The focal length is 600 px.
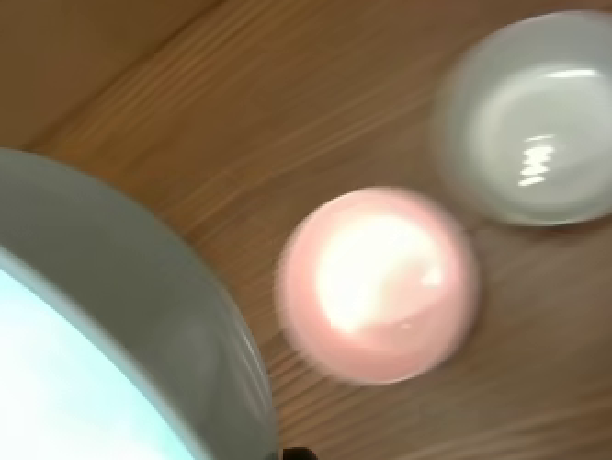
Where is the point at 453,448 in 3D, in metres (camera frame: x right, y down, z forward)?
(0.095, 0.142, 0.386)

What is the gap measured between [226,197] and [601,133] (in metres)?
0.261

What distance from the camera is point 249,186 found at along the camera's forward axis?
1.519ft

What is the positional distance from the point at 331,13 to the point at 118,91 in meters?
0.198

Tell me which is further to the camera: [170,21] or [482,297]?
[170,21]

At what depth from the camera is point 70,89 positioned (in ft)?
1.669

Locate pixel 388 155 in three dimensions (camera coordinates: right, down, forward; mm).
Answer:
(57, -51, 424)

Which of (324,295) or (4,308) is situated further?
(324,295)

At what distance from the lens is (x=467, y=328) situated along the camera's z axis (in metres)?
0.392

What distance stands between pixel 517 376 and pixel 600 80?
18.8cm

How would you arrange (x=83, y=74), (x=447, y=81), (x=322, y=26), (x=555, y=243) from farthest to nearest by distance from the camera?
(x=83, y=74) → (x=322, y=26) → (x=447, y=81) → (x=555, y=243)

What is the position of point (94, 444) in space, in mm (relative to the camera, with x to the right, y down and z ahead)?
(-46, 46, 123)

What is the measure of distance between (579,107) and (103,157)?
0.373 meters

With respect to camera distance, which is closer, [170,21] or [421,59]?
[421,59]

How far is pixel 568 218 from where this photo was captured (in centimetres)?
37.7

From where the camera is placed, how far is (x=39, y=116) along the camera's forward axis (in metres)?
0.525

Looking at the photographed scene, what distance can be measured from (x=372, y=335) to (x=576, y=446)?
0.139m

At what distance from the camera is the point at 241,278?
456 millimetres

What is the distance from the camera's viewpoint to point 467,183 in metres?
0.402

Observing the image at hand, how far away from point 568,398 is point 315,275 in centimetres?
17.9

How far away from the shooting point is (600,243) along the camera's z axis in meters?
0.370

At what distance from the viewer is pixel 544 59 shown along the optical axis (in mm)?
391

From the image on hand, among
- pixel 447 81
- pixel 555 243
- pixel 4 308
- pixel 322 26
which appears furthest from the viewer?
pixel 322 26
